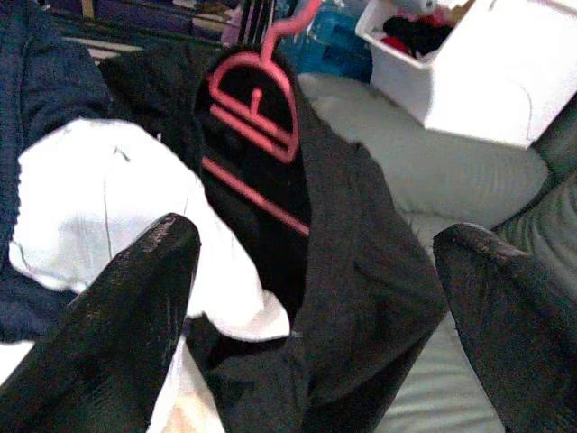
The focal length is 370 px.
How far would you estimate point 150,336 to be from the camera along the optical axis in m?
0.071

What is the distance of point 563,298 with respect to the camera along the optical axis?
0.066 m

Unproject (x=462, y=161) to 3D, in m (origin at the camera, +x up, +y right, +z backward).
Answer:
(0.109, 0.367, -0.776)

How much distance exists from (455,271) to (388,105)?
0.794m

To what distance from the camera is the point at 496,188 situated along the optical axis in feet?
2.615

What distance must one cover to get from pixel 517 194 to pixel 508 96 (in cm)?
21.5

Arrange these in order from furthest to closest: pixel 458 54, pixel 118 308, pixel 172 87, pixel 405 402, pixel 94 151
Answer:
pixel 458 54 → pixel 405 402 → pixel 172 87 → pixel 94 151 → pixel 118 308

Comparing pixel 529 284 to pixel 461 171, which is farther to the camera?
pixel 461 171

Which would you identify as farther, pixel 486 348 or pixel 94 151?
pixel 94 151

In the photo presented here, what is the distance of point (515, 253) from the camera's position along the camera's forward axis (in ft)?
0.251

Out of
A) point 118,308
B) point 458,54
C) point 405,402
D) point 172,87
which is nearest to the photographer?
point 118,308

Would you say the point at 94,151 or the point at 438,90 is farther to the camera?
the point at 438,90

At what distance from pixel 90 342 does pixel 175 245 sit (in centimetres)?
2.8

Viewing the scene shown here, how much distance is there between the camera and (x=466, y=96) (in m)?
0.728

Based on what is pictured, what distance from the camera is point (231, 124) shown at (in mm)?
264

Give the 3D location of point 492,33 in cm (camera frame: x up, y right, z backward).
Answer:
(31.7, 36.1, -64.8)

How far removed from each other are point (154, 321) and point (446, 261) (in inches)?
2.86

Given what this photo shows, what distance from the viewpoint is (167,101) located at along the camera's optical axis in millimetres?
252

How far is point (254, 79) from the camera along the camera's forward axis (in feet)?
0.808

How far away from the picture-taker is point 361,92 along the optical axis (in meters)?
0.859

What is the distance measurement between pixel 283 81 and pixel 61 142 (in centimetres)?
13.5

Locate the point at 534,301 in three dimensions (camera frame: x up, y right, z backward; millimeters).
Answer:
(-16, 44, -66)

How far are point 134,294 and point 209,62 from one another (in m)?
0.219
